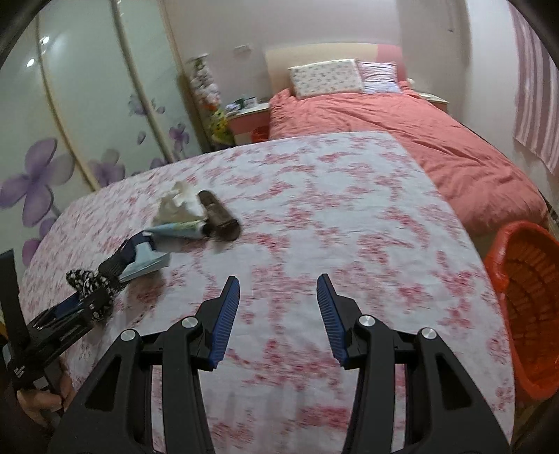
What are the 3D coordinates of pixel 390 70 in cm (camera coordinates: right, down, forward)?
(113.0, -160.1, 153.4)

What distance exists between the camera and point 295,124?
121.7cm

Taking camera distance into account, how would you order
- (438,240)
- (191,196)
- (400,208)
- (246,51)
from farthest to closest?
(246,51), (191,196), (400,208), (438,240)

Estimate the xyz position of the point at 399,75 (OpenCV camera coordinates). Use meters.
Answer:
(1.258, -1.598, 1.583)

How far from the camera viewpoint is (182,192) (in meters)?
0.28

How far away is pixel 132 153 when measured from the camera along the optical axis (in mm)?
1125

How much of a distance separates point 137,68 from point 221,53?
37.55 inches

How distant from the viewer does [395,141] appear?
1.196ft

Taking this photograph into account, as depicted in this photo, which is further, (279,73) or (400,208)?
(279,73)

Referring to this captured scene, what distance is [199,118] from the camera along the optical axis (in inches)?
80.28

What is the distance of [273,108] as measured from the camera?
5.202ft

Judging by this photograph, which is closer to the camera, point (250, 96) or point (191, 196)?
point (191, 196)

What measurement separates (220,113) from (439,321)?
2.28m

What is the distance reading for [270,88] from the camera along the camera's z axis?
188.8 cm

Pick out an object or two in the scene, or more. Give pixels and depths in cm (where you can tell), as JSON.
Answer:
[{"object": "orange trash basket", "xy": [523, 289]}, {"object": "coral duvet", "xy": [401, 126], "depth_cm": 103.2}, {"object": "daisy cloth", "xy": [85, 279]}]

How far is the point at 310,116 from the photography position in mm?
1290

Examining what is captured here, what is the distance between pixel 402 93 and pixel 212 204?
7.254 feet

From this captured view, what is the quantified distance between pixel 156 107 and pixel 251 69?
3.374ft
